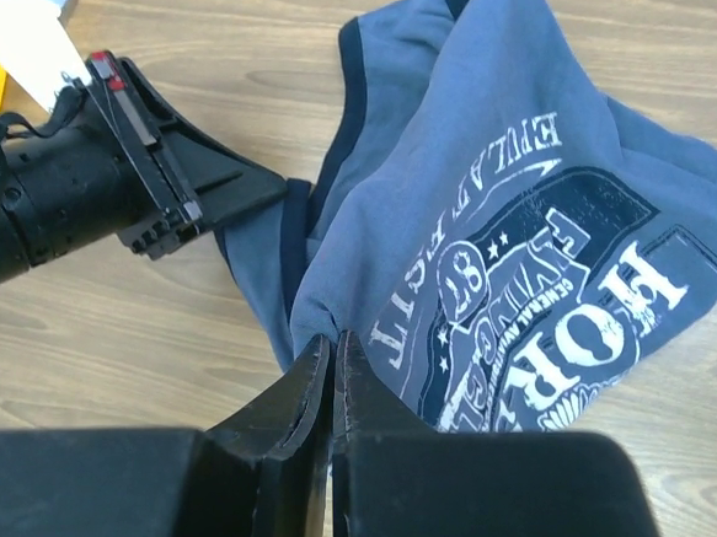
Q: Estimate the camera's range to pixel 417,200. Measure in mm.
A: 212 millimeters
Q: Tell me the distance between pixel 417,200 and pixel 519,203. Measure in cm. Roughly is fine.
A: 8 centimeters
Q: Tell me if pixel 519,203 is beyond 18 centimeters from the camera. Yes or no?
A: Yes
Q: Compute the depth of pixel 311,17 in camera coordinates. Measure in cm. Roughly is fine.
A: 34 centimeters
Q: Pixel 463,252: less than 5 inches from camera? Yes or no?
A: No
